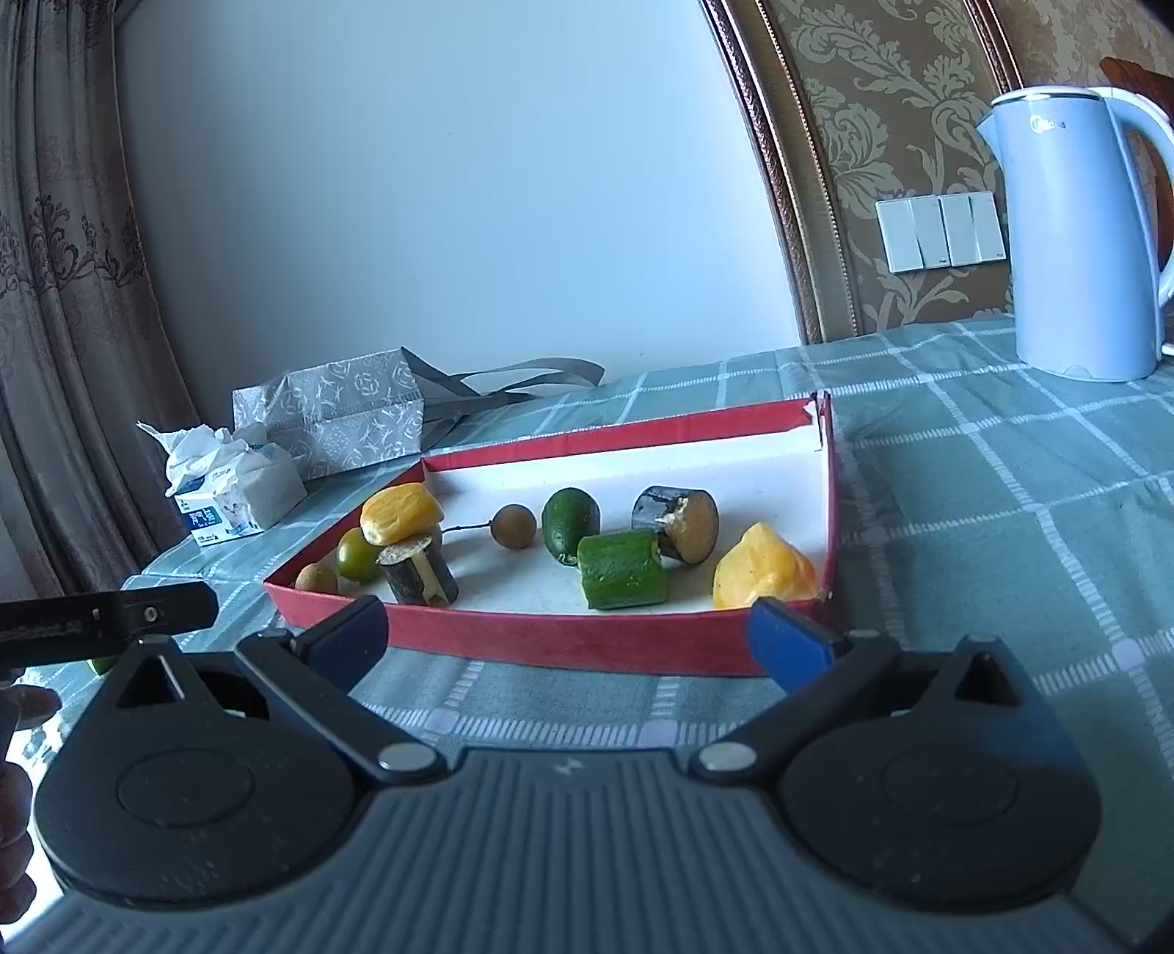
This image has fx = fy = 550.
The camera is 14.9 centimetres above the tabletop.
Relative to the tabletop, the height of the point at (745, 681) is 0.0 centimetres.
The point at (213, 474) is 7.3 centimetres above the tabletop.
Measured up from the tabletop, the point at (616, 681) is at 0.0 centimetres.
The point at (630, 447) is 2.1 centimetres above the tabletop.
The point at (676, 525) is 2.8 centimetres above the tabletop.
